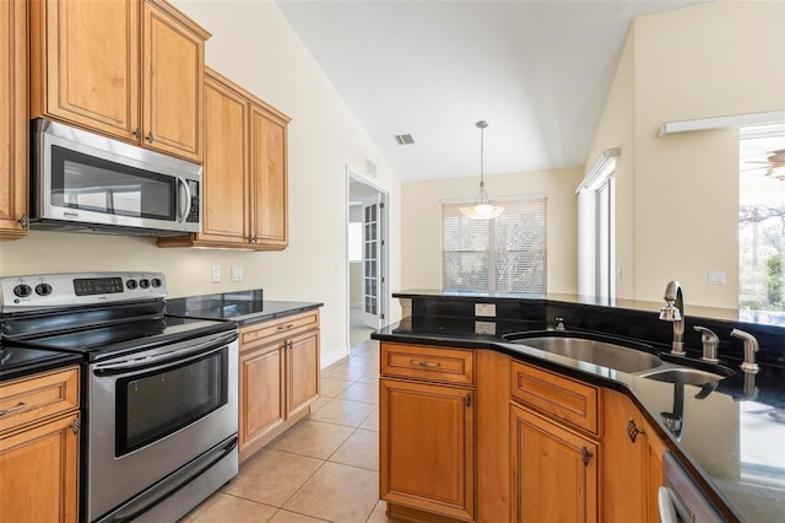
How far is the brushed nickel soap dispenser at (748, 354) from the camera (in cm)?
117.8
